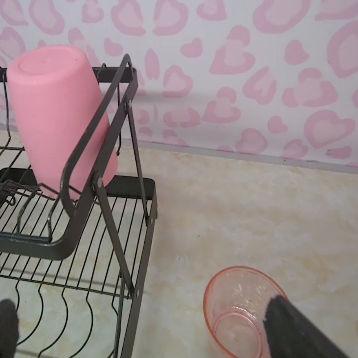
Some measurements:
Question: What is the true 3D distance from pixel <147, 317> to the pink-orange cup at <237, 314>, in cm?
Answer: 11.3 cm

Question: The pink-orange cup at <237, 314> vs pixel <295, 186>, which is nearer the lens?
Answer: The pink-orange cup at <237, 314>

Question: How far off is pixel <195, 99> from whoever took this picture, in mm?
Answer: 518 mm

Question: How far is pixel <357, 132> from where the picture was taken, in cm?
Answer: 50.4 cm

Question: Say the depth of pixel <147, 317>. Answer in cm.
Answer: 36.5 cm

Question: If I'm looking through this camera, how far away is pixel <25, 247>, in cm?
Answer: 15.5 cm

